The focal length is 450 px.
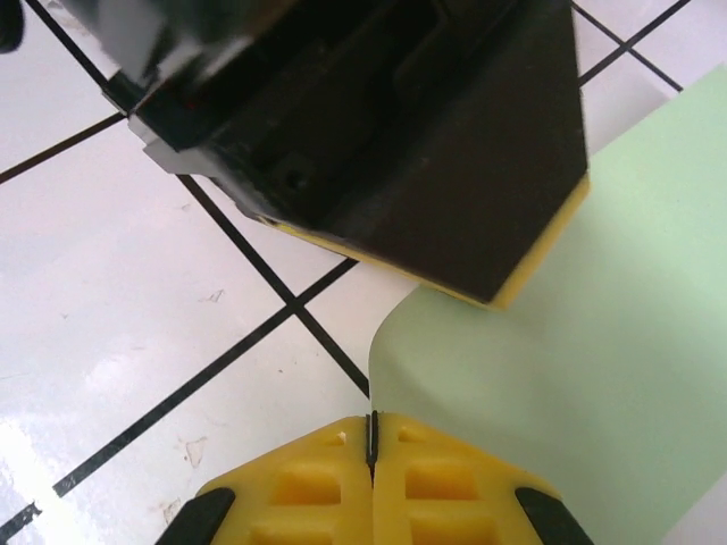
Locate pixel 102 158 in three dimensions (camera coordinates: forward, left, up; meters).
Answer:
(0.160, 0.094, 0.043)

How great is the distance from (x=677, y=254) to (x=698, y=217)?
0.78 inches

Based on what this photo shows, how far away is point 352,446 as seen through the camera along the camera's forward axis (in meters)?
0.08

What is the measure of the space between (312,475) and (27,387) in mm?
108

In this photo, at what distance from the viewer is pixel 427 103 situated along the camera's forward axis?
7.1cm

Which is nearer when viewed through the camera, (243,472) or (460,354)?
(243,472)

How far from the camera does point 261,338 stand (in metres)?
0.14

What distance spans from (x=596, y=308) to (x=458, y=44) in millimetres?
112

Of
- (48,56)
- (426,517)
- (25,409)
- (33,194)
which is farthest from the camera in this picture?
(48,56)

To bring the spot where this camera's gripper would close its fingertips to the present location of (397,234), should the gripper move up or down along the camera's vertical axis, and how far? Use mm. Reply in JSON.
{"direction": "up", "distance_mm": 41}

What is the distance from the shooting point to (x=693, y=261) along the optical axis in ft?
0.53

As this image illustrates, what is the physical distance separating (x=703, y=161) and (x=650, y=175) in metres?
0.03

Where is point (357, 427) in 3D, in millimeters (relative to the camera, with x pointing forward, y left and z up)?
(84, 1, -28)

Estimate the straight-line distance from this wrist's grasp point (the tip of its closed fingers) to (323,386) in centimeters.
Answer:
4.9

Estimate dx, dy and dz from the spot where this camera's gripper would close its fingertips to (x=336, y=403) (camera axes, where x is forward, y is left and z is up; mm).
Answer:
(46, 10, -5)

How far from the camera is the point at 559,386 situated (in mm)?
141

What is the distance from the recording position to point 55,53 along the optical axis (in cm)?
17.4

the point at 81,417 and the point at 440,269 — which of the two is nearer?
the point at 440,269

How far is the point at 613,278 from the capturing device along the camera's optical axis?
15.5cm

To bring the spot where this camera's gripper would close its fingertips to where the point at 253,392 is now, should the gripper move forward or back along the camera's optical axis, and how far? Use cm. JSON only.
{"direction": "forward", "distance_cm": 4.4}

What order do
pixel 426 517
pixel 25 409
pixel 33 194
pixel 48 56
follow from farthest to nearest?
1. pixel 48 56
2. pixel 33 194
3. pixel 25 409
4. pixel 426 517

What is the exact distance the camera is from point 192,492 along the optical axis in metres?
0.13

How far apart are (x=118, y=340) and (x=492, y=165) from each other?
12.2cm

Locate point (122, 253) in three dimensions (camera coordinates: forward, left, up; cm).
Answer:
(14.8, 8.0, 0.8)

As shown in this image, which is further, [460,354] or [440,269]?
[460,354]

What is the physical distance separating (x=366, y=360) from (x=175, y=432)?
0.06 metres

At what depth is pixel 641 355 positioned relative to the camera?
14.7 centimetres
